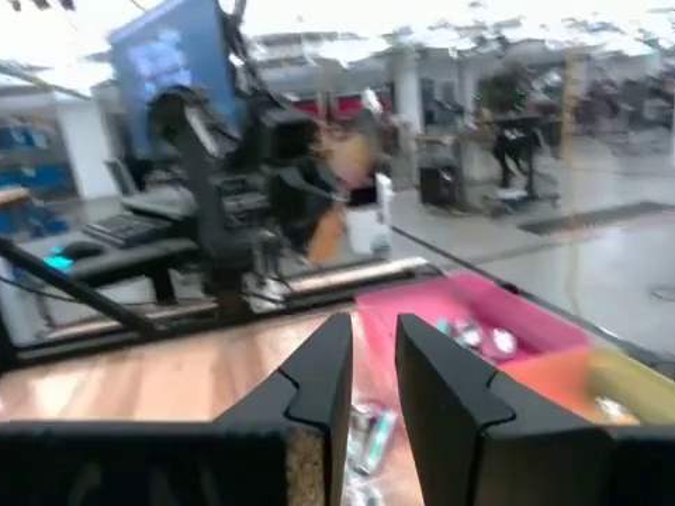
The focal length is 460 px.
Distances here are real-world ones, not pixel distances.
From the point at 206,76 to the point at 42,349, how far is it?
0.771 m

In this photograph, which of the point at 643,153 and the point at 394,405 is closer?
the point at 394,405

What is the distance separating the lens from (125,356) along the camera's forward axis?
2.361ft

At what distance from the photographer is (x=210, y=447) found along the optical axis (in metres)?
0.034

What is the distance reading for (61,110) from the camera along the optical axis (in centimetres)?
456.2

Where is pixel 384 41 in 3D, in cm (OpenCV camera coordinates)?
(55.3, -250.5, 540.2)

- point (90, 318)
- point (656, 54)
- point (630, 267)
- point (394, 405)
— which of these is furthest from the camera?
point (656, 54)

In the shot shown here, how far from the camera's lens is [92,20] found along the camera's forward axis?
454.4 centimetres

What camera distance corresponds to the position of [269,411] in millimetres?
61

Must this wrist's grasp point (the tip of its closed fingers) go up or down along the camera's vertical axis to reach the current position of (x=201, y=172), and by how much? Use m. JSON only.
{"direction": "up", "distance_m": 0.150}

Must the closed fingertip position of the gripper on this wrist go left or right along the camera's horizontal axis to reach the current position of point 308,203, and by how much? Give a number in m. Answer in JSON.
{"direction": "left", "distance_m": 0.037}

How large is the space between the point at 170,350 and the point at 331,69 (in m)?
5.208

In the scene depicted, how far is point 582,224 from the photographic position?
13.981 ft

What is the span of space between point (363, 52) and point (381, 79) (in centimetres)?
37.4

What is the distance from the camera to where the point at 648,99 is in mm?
5610

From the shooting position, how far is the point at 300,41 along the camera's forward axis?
5246mm

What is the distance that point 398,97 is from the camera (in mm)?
5582

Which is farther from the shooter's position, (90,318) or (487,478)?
(90,318)

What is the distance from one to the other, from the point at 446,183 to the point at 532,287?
2630 mm

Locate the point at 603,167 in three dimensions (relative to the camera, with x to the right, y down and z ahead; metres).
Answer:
(3.388, -1.082, 5.813)

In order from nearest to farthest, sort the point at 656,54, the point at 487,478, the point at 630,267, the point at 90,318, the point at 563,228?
the point at 487,478 < the point at 90,318 < the point at 630,267 < the point at 563,228 < the point at 656,54

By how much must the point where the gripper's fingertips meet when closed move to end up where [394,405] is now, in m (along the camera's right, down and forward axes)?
(0.054, 0.151, 0.398)

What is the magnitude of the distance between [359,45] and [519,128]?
6.859ft

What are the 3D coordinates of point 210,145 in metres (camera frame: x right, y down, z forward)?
(-0.179, -0.150, 0.634)

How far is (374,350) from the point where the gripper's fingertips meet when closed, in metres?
0.516

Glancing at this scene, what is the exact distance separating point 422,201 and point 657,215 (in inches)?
97.07

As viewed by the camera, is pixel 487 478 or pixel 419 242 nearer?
pixel 487 478
